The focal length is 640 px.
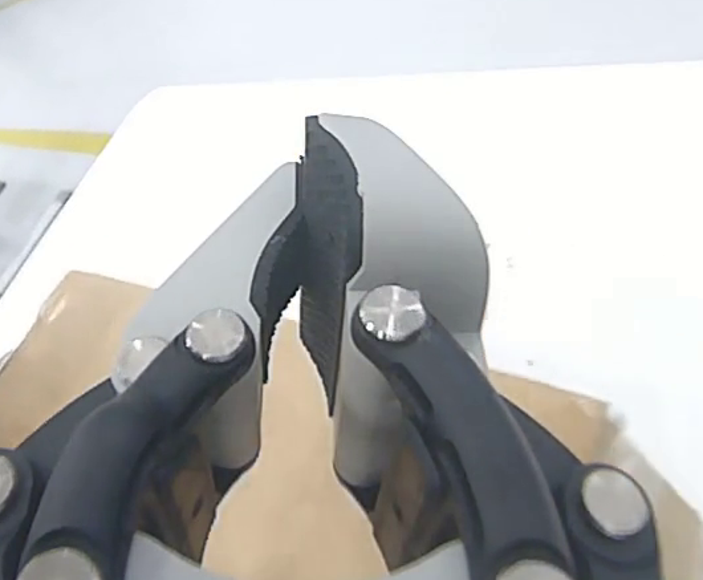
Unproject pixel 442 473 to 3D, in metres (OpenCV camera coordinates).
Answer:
(0.010, 0.020, 0.077)

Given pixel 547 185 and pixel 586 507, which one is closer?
pixel 586 507

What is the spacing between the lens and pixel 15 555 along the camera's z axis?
0.069 meters

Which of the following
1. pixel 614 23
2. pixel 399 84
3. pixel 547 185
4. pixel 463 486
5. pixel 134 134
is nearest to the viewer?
pixel 463 486

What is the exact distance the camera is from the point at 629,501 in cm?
7.5

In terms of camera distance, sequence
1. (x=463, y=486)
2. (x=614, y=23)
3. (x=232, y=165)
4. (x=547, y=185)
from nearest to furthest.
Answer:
(x=463, y=486) → (x=547, y=185) → (x=232, y=165) → (x=614, y=23)

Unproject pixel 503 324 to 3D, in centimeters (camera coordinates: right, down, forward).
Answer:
(8.6, 1.9, 38.0)

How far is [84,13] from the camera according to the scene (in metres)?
3.188

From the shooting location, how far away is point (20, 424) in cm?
31.5

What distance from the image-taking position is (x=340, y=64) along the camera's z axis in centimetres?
170.3

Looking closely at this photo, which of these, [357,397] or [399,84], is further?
[399,84]

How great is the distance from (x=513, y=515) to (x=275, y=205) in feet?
0.210

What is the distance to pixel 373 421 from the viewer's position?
3.59 inches

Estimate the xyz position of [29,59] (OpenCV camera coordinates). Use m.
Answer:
(-1.847, -1.287, 3.356)

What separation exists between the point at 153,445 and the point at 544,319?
318 millimetres

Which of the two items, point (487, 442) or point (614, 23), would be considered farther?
point (614, 23)

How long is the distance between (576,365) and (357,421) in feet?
0.912

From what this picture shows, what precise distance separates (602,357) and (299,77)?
1.610 metres

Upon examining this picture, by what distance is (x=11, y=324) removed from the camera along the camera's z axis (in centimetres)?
73.4

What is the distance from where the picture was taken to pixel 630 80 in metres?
0.398

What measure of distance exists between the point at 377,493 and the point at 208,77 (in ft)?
7.177

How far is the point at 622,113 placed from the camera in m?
0.392

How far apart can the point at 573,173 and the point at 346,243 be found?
33.2 cm
